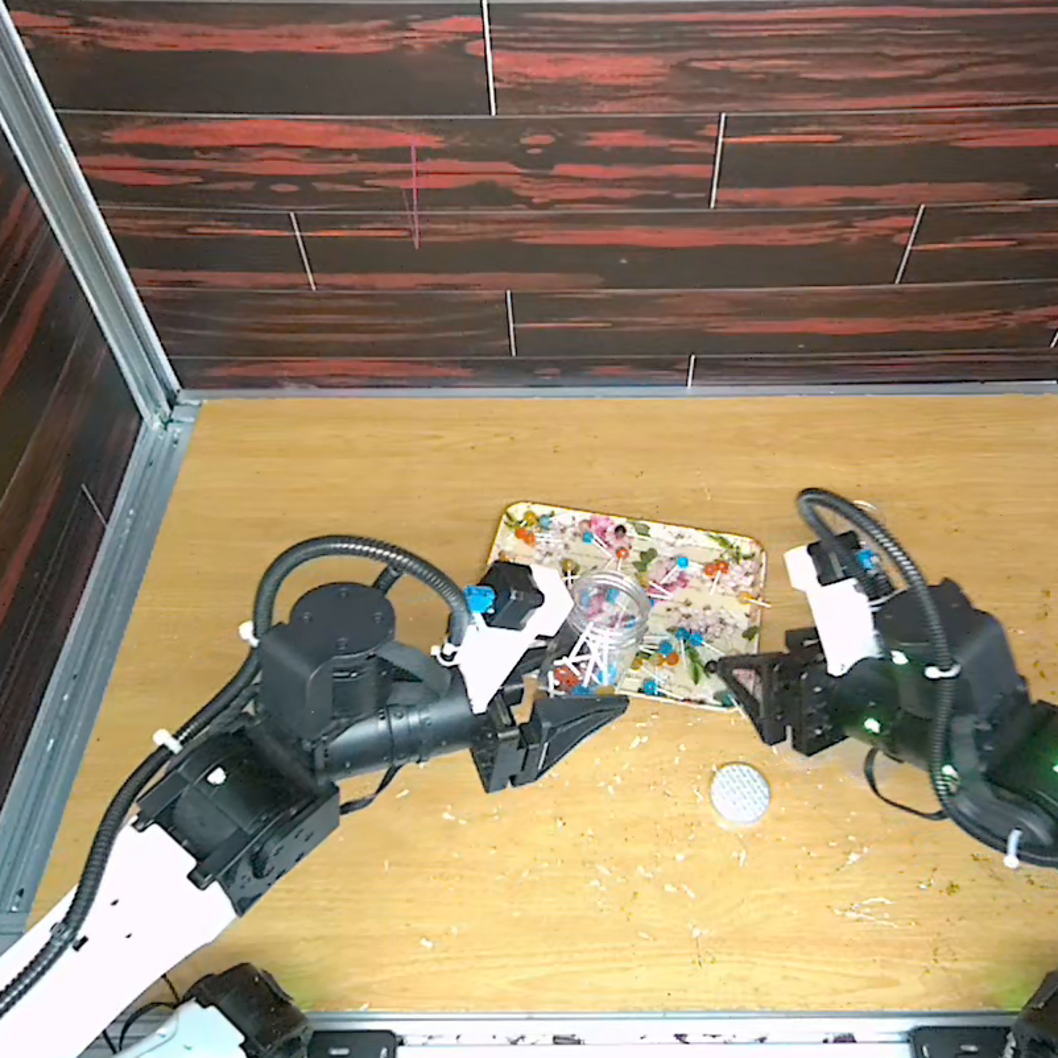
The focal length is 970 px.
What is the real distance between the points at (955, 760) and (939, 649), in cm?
7.9
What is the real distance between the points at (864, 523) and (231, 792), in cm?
36.8
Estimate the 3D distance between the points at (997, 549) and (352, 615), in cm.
81.2
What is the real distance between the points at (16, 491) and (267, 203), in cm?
38.5
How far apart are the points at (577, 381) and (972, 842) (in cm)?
82.0
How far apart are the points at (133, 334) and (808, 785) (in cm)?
90.6
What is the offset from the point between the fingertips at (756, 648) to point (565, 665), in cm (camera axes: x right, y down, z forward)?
-14.9, -0.9, -12.0
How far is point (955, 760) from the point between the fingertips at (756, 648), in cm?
21.5
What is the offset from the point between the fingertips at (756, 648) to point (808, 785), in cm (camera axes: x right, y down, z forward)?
7.6, 15.3, 14.8
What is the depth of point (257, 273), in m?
1.09
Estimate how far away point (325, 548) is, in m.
0.47
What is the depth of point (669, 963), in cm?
81.2
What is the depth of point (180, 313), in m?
1.15
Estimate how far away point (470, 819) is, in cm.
88.7
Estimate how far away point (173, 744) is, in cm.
54.8
